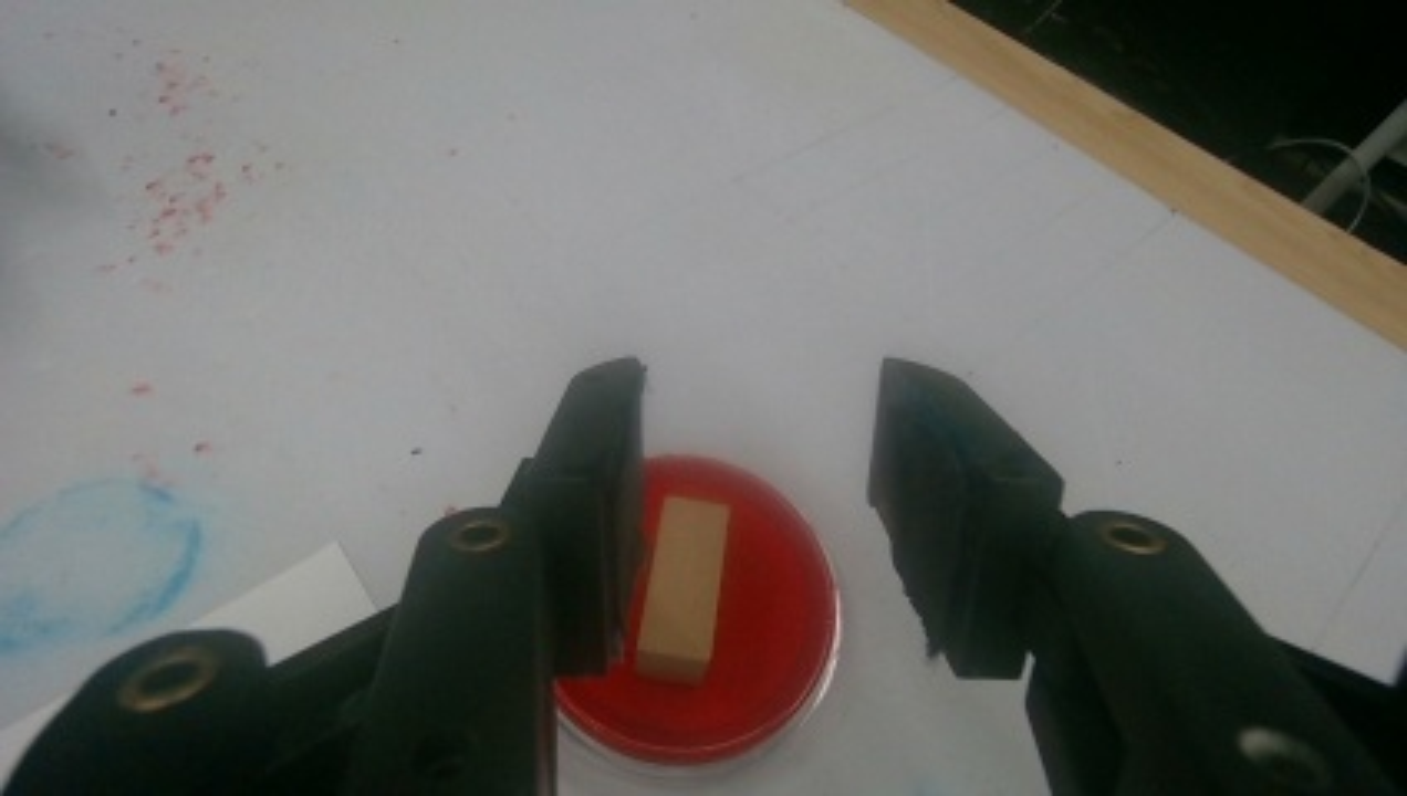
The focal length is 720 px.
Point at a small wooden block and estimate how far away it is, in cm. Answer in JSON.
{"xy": [685, 592], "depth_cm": 14.9}
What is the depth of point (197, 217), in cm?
24.6
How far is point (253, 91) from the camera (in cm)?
28.9
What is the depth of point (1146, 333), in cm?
26.4
